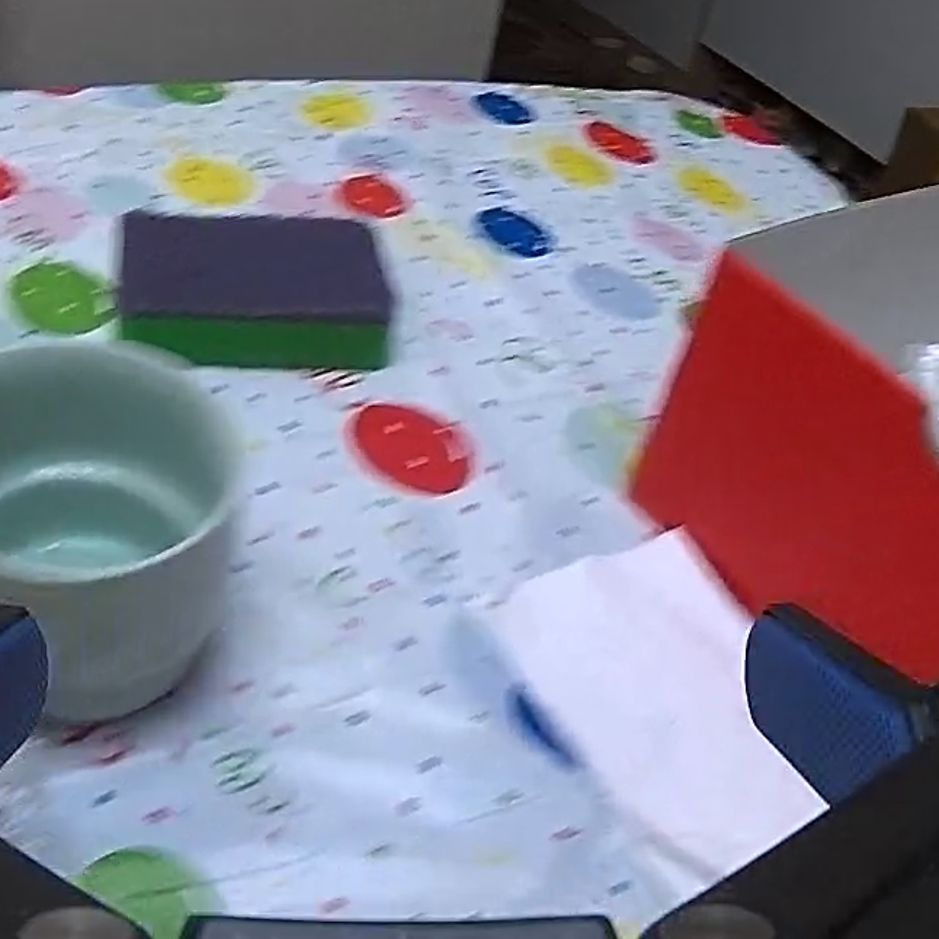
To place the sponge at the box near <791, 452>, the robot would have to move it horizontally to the right in the image.
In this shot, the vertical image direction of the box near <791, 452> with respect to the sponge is down.
